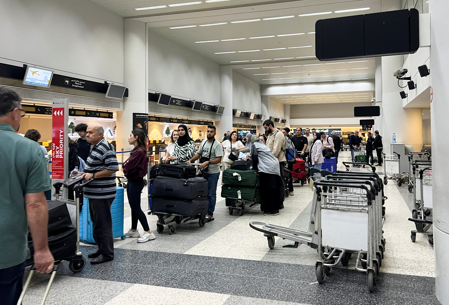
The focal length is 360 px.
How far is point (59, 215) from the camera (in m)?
3.705
